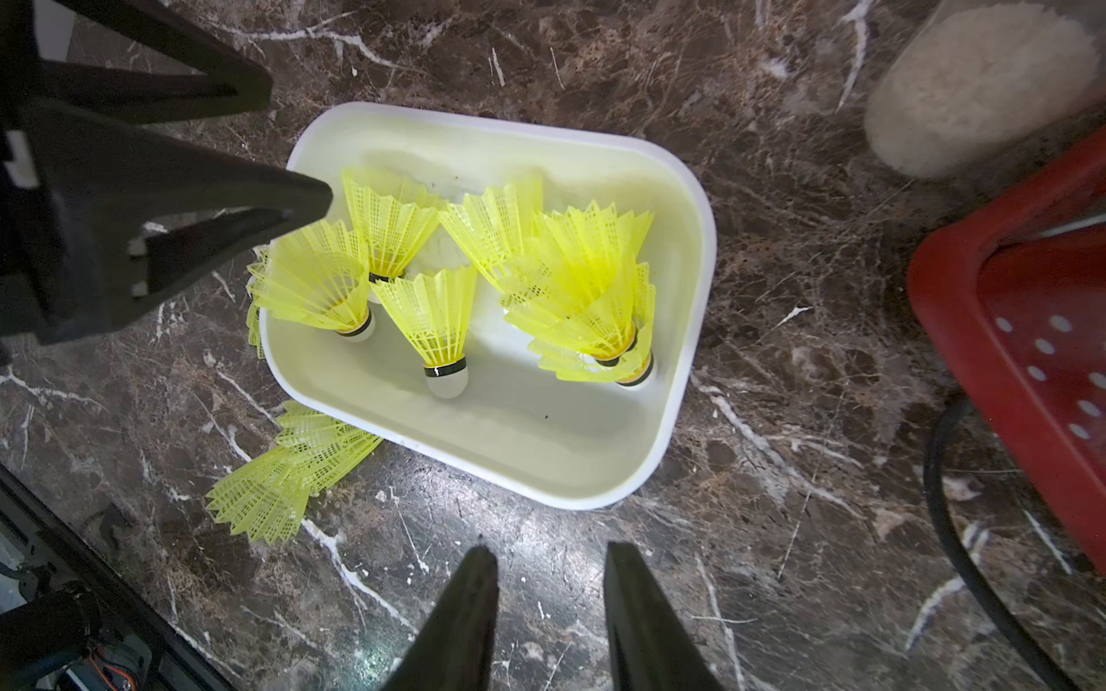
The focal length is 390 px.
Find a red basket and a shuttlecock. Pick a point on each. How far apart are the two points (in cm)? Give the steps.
Red basket: pixel (1008, 293), depth ≈ 14.8 cm
Shuttlecock: pixel (428, 306), depth ≈ 22.0 cm
Offset in the image plane ≈ 24.5 cm
Depth offset = 22.0 - 14.8 = 7.2 cm
Straight-line distance = sqrt(offset in the image plane^2 + depth offset^2) = sqrt(24.5^2 + 7.2^2) = 25.5 cm
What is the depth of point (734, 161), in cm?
22.2
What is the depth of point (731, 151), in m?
0.222
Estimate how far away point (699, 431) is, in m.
0.228
